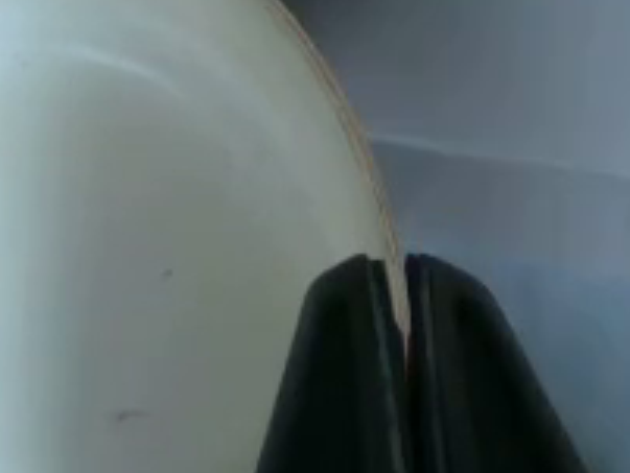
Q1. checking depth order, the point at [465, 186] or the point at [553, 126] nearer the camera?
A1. The point at [553, 126].

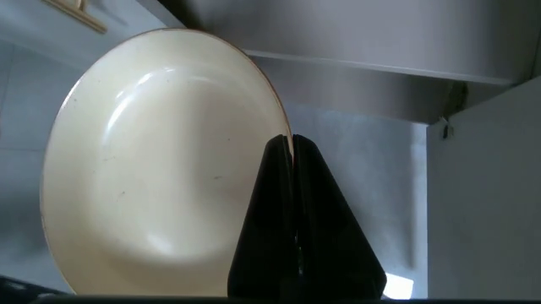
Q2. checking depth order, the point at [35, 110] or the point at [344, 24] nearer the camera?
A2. The point at [344, 24].

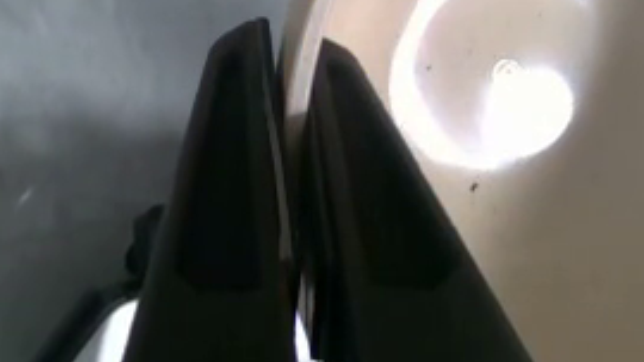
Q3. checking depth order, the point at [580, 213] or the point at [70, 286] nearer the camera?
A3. The point at [580, 213].

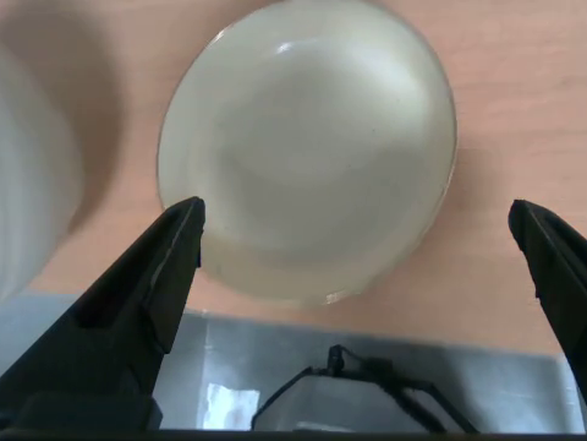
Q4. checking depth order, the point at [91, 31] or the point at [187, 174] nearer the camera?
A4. The point at [187, 174].

